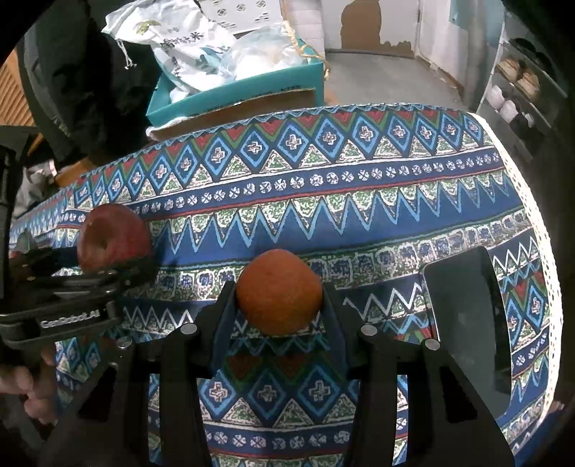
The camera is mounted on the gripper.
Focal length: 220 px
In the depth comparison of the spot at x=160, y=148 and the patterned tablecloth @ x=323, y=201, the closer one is the patterned tablecloth @ x=323, y=201.
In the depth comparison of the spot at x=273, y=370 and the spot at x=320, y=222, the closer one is the spot at x=273, y=370.
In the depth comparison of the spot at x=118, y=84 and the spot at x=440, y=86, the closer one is the spot at x=118, y=84.
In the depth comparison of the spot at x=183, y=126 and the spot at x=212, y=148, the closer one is the spot at x=212, y=148.
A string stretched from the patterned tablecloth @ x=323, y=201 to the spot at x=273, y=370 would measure 135 mm.
